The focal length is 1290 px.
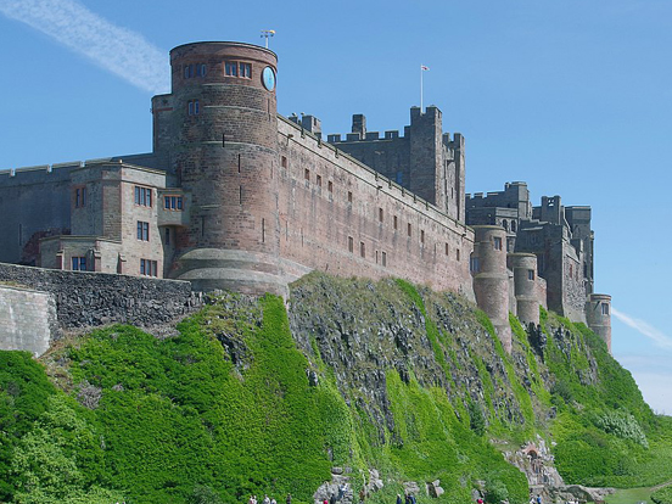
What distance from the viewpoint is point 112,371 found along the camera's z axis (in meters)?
63.6

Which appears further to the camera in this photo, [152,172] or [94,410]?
[152,172]

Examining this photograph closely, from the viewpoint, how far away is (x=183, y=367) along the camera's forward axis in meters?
66.2

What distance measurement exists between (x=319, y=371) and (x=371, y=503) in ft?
29.1

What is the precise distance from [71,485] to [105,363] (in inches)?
337

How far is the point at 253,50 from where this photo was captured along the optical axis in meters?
74.1

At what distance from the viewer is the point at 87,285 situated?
218 ft

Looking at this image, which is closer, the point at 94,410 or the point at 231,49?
the point at 94,410

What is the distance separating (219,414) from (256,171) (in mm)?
15418

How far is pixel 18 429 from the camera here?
184 ft

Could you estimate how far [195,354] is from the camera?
6693cm

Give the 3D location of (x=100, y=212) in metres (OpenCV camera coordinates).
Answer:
(-12.75, -2.14, 70.08)

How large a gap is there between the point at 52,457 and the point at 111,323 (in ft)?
38.6

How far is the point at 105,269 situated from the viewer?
68545mm

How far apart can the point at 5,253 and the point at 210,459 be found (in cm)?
2063

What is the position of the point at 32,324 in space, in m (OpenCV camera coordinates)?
(-14.91, 3.56, 63.48)

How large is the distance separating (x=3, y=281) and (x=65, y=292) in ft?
12.0

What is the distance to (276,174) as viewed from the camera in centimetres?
7631

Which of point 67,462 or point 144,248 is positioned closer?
point 67,462

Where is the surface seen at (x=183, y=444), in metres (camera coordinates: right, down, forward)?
(-7.41, 9.36, 62.70)

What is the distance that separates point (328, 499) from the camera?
6541cm
